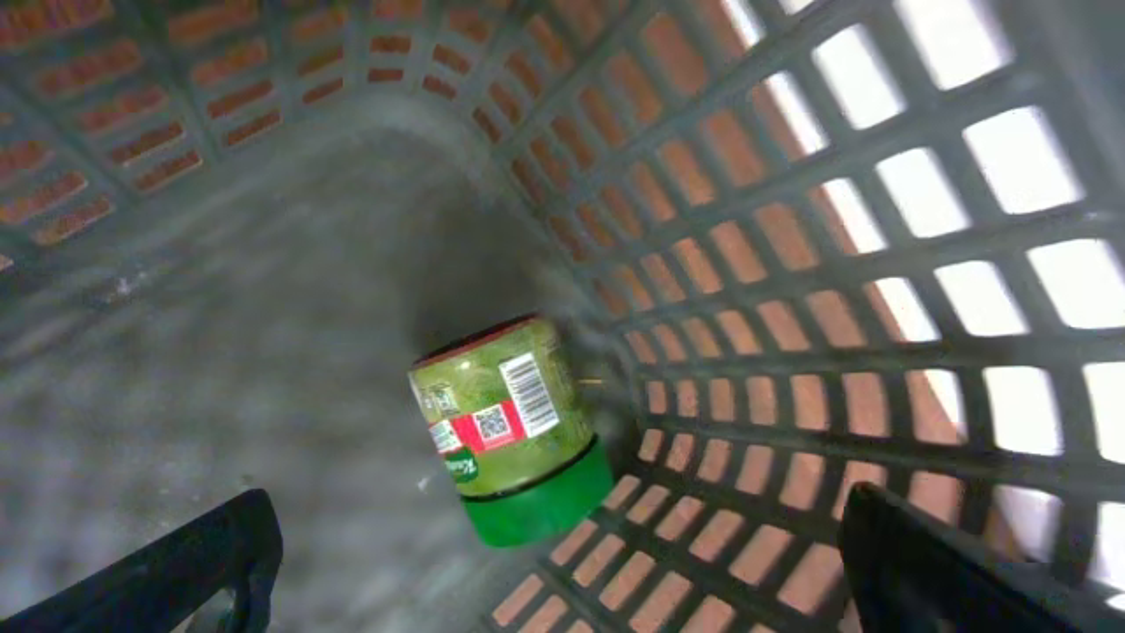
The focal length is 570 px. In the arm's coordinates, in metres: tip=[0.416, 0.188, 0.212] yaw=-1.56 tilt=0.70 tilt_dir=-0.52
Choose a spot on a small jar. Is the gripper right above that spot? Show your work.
Small jar: pixel (501, 422)
Spot straight below the gripper: (401, 437)
Gap right in the image ≈ 0.026 m
Gap up in the image ≈ 0.010 m
Image right, in the arm's axes = (cos(yaw), sin(yaw)) = (cos(-1.56), sin(-1.56)) = (0.011, -1.000)
Image up, in the arm's axes = (-sin(yaw), cos(yaw)) = (1.000, 0.011)
Move = gap right × image right + gap up × image up = 0.026 × (0.011, -1.000) + 0.010 × (1.000, 0.011) = (0.010, -0.026) m
Target = tip + move = (0.416, 0.188) + (0.010, -0.026) = (0.426, 0.162) m
Length of the move = √(0.010² + (-0.026)²) = 0.028 m
Lined up (within 0.02 m)? 0.028 ≥ 0.02, so no
